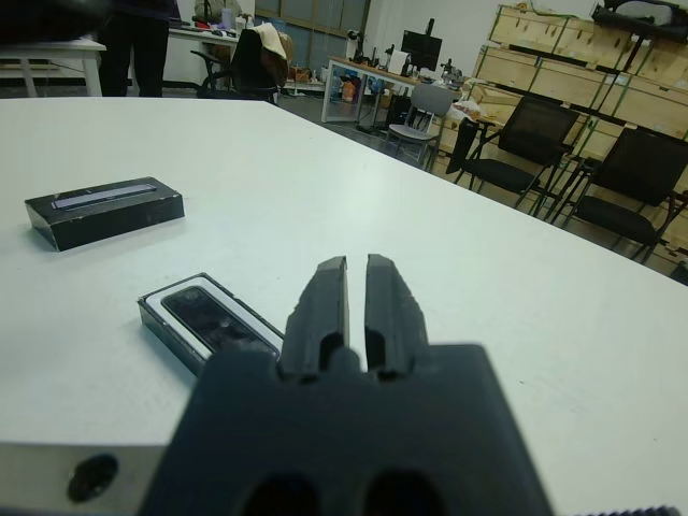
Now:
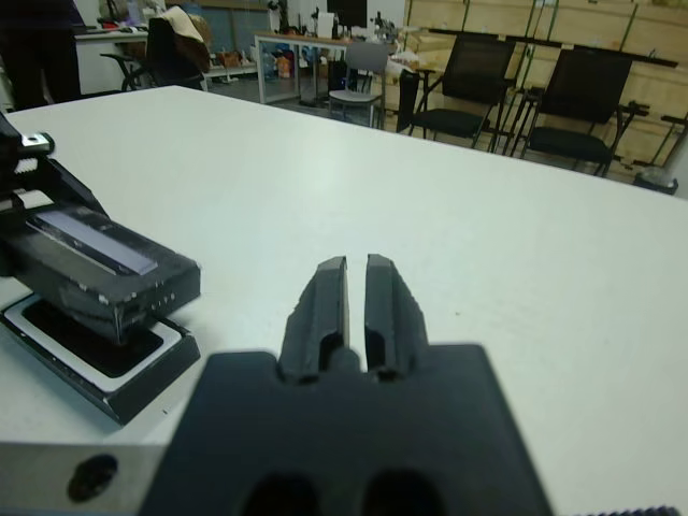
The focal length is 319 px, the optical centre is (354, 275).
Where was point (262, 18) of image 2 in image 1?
[340, 44]
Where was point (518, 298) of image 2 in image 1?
[579, 382]
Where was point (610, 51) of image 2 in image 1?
[672, 138]
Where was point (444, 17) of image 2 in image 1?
[513, 76]
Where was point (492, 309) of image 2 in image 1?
[556, 387]
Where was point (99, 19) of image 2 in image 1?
[194, 17]
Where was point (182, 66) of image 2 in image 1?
[261, 76]
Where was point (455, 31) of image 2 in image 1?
[521, 91]
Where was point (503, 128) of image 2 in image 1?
[552, 190]
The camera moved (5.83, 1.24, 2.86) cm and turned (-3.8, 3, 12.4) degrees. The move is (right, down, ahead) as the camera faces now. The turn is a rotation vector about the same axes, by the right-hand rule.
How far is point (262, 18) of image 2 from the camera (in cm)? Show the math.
Match in image 1: (340, 44)
Lens distortion: small
With the camera's turn undone = (340, 44) rotated by (3.8, -3, -12.4) degrees = (267, 19)
Disparity in x = 267 - 262 = 5 px, too small to triangulate
Depth by eye ≈ 399.9 cm
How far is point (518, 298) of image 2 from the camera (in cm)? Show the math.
Match in image 1: (579, 382)
Lens distortion: small
With the camera's turn undone = (579, 382) rotated by (3.8, -3, -12.4) degrees = (566, 310)
Disparity in x = 566 - 518 = 48 px
Pixels from centre = 566 - 354 = 212 px
Depth = (focal length * move right - pixels from centre * move ahead) / disparity = (319 * 5.83 - 212 * 2.86) / 48 = (1859.77 - 606.32) / 48 = 1253.45 / 48 = 26.1 cm
